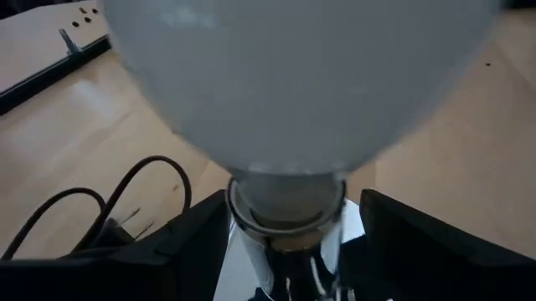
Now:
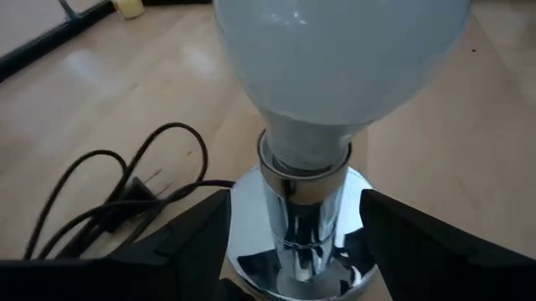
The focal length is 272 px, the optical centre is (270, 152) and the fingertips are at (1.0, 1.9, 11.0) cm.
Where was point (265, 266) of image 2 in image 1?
out of view
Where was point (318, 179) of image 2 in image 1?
[307, 230]
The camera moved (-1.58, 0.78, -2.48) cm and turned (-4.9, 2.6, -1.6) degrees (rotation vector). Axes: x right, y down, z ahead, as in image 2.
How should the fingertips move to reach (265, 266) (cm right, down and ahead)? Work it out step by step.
Same point in image 1: out of view, so can't triangulate
Depth by eye ≈ 14.6 cm
Right of the camera = (x - centre x) · depth / focal length = (265 - 270) · 14.6 / 272 = -0.3 cm
Down from the camera = (y - centre y) · depth / focal length = (266 - 152) · 14.6 / 272 = 6.1 cm
From the fingertips = (right, down, depth) - fingertips = (-0.3, 6.1, 14.6) - (1.0, 1.9, 11.0) = (-1.3, 4.2, 3.6) cm
Between the fingers? no
